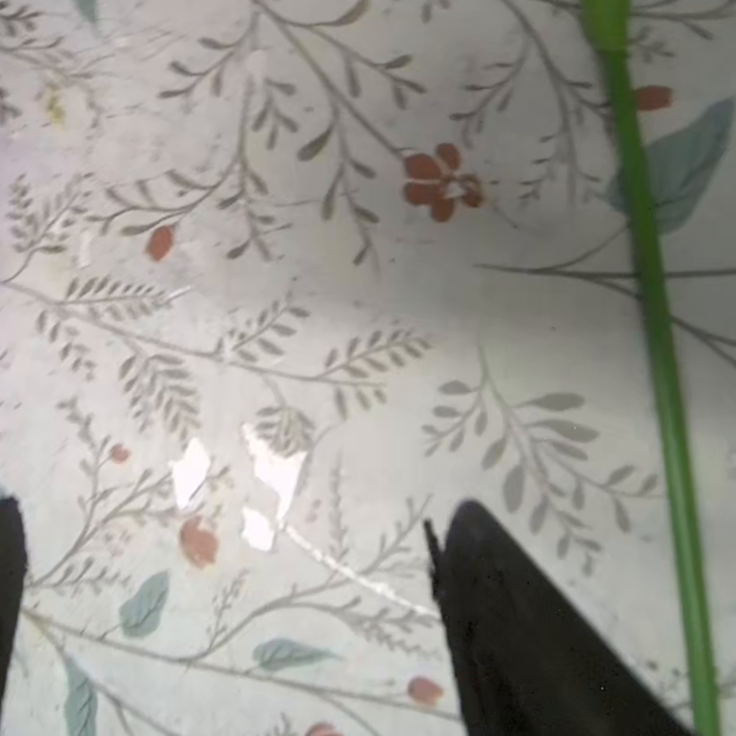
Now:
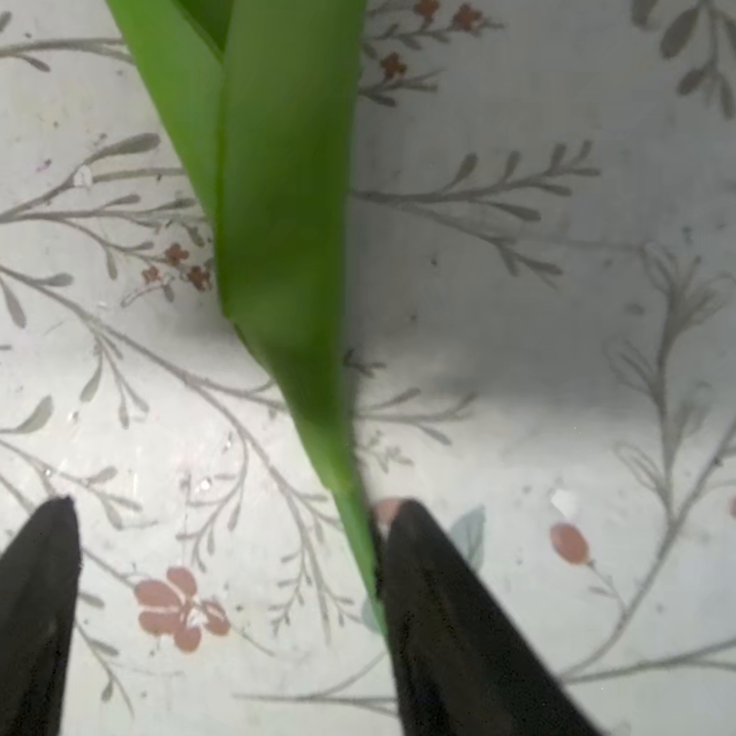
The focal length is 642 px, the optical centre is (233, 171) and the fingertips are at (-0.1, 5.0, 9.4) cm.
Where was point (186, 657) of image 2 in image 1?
[438, 226]
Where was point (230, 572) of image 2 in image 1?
[492, 149]
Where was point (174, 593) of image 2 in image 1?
[439, 167]
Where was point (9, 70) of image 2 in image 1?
out of view
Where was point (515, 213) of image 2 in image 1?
out of view
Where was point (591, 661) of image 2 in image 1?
out of view
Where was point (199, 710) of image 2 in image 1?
[441, 277]
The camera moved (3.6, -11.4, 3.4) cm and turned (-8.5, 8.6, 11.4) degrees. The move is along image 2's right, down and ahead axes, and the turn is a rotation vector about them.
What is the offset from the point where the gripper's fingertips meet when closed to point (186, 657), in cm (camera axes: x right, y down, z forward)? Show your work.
In image 1: (438, 226)
Lens distortion: small
Corrected for the turn = (438, 226) rotated by (8.5, -8.6, -11.4) degrees = (334, 100)
Disparity in y = 100 - 657 = -557 px
Pixels from centre = 100 - 171 = -71 px
Depth = (focal length * move down - pixels from centre * move ahead) / disparity = (642 * (-11.4) - (-71) * 3.4) / (-557) = (-7318.8 - (-241.4)) / (-557) = -7077.4 / (-557) = 12.7 cm
Right of the camera: about -0.9 cm
Down from the camera: about 9.0 cm
From the fingertips = (right, down, depth) - fingertips = (-0.9, 9.0, 12.7) - (-0.1, 5.0, 9.4) = (-0.8, 4.0, 3.3) cm
Between the fingers? no
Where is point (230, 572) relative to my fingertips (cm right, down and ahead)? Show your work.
In image 1: (492, 149)
Lens distortion: small
Corrected for the turn = (492, 149) rotated by (8.5, -8.6, -11.4) degrees = (372, 16)
Disparity in y = 16 - 572 = -556 px
Pixels from centre = 16 - 171 = -155 px
Depth = (focal length * move down - pixels from centre * move ahead) / disparity = (642 * (-11.4) - (-155) * 3.4) / (-556) = (-7318.8 - (-527)) / (-556) = -6791.8 / (-556) = 12.2 cm
Right of the camera: about 0.0 cm
Down from the camera: about 7.1 cm
From the fingertips = (right, down, depth) - fingertips = (0.0, 7.1, 12.2) - (-0.1, 5.0, 9.4) = (0.1, 2.1, 2.8) cm
Between the fingers? no
